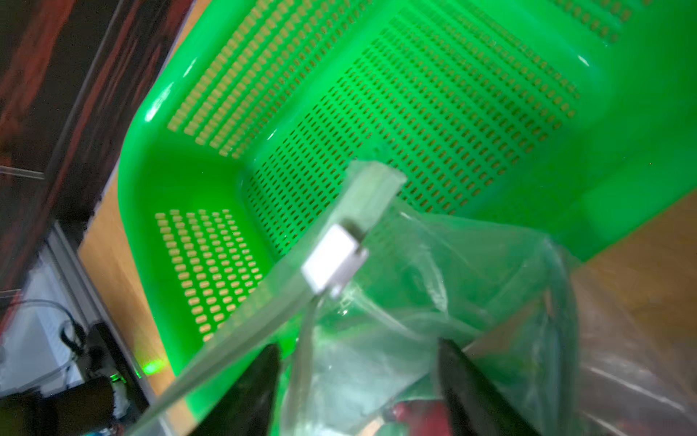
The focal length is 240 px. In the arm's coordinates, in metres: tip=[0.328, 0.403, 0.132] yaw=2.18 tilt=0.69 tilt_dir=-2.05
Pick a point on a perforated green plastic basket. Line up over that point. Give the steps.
Perforated green plastic basket: at (526, 105)
Where the gripper would land: (404, 300)
Gap right in the picture ≈ 0.095 m
Gap up in the picture ≈ 0.143 m
Picture right, in the arm's axes = (cos(yaw), sin(yaw)) = (cos(2.18), sin(2.18)) = (-0.572, 0.820)
Picture up, in the arm's axes = (-sin(yaw), cos(yaw)) = (-0.820, -0.572)
Move = gap right × picture right + gap up × picture up = 0.095 × (-0.572, 0.820) + 0.143 × (-0.820, -0.572) = (-0.172, -0.004) m
Target = tip + move = (0.328, 0.403) + (-0.172, -0.004) = (0.156, 0.399) m
Distance to move = √((-0.172)² + (-0.004)²) = 0.172 m
Lined up before moving (within 0.02 m)? 0.172 ≥ 0.02, so no
